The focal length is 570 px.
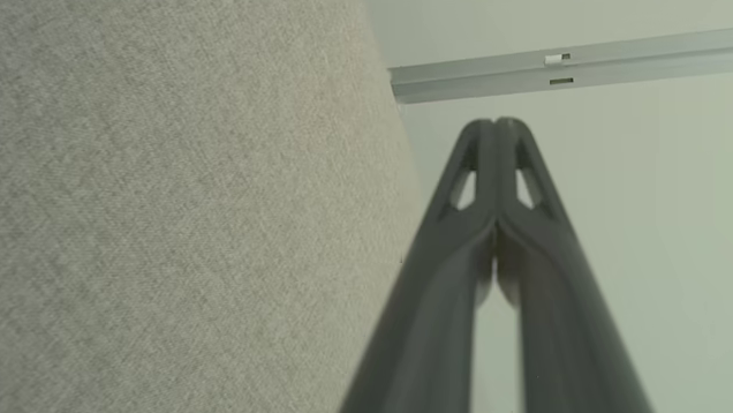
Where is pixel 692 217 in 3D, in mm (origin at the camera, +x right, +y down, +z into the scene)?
(483, 24, 785)

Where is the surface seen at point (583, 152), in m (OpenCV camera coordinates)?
(0.309, -0.071, 0.769)

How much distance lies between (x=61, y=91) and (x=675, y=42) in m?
0.66

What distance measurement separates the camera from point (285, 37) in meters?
0.27

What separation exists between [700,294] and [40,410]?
0.96 meters

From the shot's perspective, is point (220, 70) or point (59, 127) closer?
point (59, 127)

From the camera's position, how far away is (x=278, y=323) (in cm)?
26.0

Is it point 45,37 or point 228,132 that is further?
point 228,132

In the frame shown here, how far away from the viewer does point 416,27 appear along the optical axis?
72.9 centimetres

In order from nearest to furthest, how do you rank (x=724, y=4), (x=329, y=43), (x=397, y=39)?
(x=329, y=43) < (x=724, y=4) < (x=397, y=39)

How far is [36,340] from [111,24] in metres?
0.09

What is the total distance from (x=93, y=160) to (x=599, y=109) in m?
0.67

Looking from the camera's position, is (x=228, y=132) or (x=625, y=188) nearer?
(x=228, y=132)

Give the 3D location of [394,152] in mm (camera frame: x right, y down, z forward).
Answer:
(22, -37, 407)

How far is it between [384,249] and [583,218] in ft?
1.89

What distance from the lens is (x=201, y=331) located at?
21.8cm

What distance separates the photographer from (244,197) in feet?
0.79

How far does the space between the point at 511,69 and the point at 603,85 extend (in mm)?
123

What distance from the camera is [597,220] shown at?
2.768 ft

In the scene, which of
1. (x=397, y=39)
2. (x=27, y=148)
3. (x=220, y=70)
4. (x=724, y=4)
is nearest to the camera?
(x=27, y=148)

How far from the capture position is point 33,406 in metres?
0.16

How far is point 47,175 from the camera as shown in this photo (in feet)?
0.54

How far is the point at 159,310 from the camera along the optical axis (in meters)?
0.20
